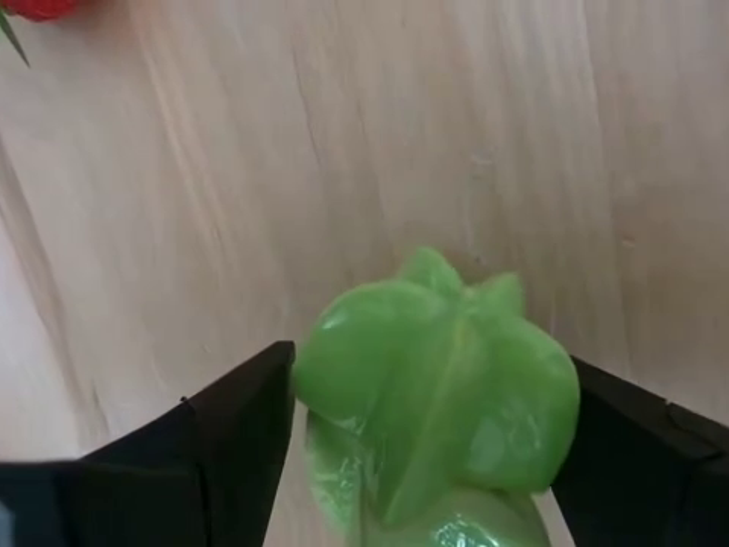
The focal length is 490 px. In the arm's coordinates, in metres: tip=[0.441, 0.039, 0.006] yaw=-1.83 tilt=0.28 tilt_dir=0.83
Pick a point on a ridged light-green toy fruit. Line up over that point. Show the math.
Ridged light-green toy fruit: at (435, 388)
Where the gripper would land: (404, 360)
Error right in the image ≈ 0.010 m
Error up in the image ≈ 0.009 m, ignoring height (the point only appears below the landing spot because of the viewpoint)
Image right, in the arm's axes = (cos(yaw), sin(yaw)) = (cos(-1.83), sin(-1.83)) = (-0.256, -0.967)
Image up, in the arm's axes = (-sin(yaw), cos(yaw)) = (0.967, -0.256)
Move = error right × image right + error up × image up = 0.010 × (-0.256, -0.967) + 0.009 × (0.967, -0.256) = (0.006, -0.012) m
Goal = tip + move = (0.441, 0.039) + (0.006, -0.012) = (0.447, 0.027) m
Length of the move = √(0.006² + (-0.012)²) = 0.013 m
Lined up already (within 0.02 m)? 0.013 < 0.02, so yes
